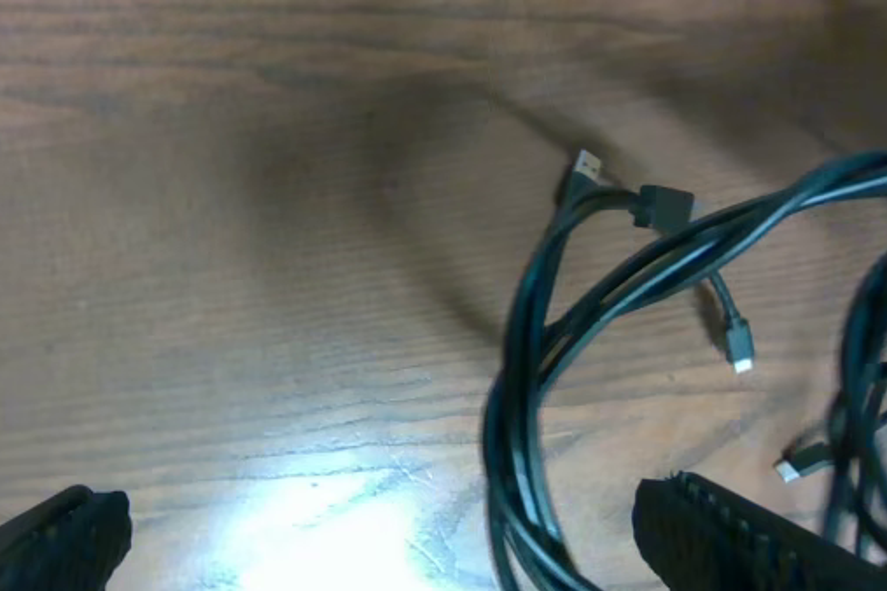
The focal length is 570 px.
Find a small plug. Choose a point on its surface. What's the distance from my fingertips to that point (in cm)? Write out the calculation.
Where the fingertips would meet: pixel (375, 515), depth ≈ 9.5 cm
Small plug: pixel (739, 340), depth ≈ 27.1 cm
Forward = object depth - fingertip depth = 27.1 - 9.5 = 17.6 cm
Right of the fingertips ≈ 17.3 cm
Down from the fingertips ≈ -2.1 cm
Total distance = √(forward² + right² + down²) = √(17.6² + 17.3² + (-2.1)²) = 24.8 cm
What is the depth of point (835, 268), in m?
0.28
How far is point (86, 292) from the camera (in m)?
0.25
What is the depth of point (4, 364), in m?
0.24
